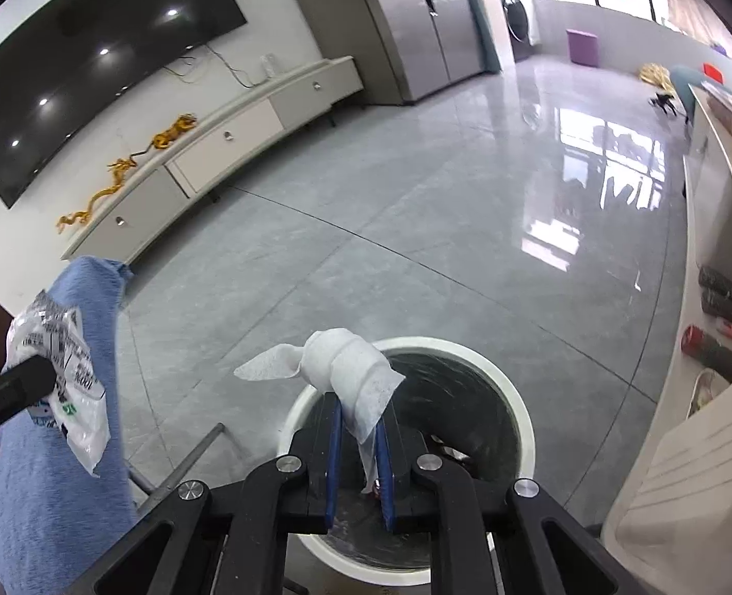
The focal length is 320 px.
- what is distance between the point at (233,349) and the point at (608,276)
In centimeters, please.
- Looks like 94.9 cm.
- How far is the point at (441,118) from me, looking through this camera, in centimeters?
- It's roughly 133.6 cm from the lens.
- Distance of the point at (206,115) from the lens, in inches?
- The depth is 52.8 in.
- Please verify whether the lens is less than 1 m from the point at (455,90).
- No
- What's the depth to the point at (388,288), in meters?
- 0.745 m from the camera.
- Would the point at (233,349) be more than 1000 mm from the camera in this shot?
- No
